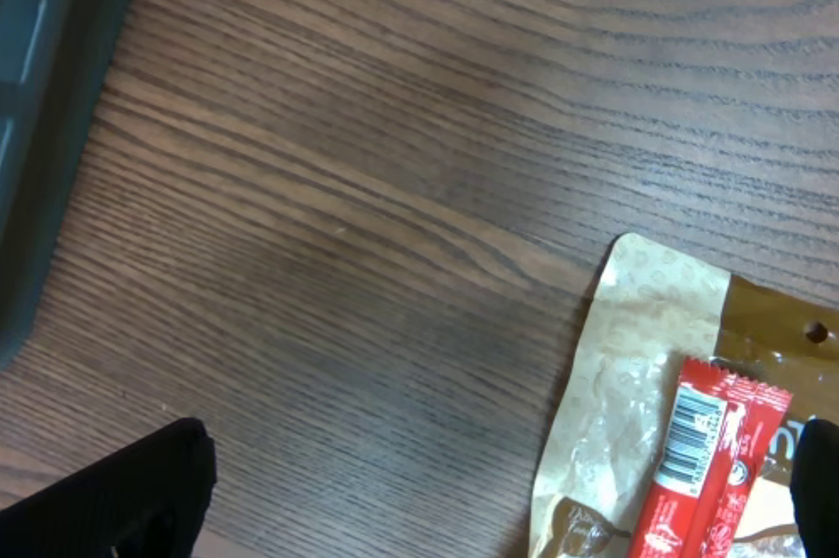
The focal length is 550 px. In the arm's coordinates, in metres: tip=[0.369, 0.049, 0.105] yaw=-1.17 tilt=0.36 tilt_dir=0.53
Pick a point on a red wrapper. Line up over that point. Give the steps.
Red wrapper: pixel (728, 410)
Going straight down, the gripper lands at: (507, 319)
Error right in the image: about 0.071 m
Error up in the image: about -0.020 m
Image right, in the arm's axes = (cos(yaw), sin(yaw)) = (cos(-1.17), sin(-1.17)) = (0.390, -0.921)
Image up, in the arm's axes = (-sin(yaw), cos(yaw)) = (0.921, 0.390)
Move = error right * image right + error up * image up = 0.071 * (0.390, -0.921) + (-0.020) * (0.921, 0.390) = (0.009, -0.073) m
New position = tip + move = (0.369, 0.049) + (0.009, -0.073) = (0.378, -0.024) m
Distance to move = sqrt(0.009^2 + (-0.073)^2) = 0.074 m
Lined up already (within 0.02 m)? 0.074 >= 0.02, so no
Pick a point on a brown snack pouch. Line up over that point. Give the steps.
Brown snack pouch: pixel (675, 311)
Going straight down, the gripper lands at: (507, 319)
Error right in the image: about 0.059 m
Error up in the image: about 0.006 m
Image right, in the arm's axes = (cos(yaw), sin(yaw)) = (cos(-1.17), sin(-1.17)) = (0.390, -0.921)
Image up, in the arm's axes = (-sin(yaw), cos(yaw)) = (0.921, 0.390)
Move = error right * image right + error up * image up = 0.059 * (0.390, -0.921) + 0.006 * (0.921, 0.390) = (0.029, -0.052) m
New position = tip + move = (0.369, 0.049) + (0.029, -0.052) = (0.398, -0.003) m
Distance to move = sqrt(0.029^2 + (-0.052)^2) = 0.060 m
Lined up already (within 0.02 m)? 0.060 >= 0.02, so no
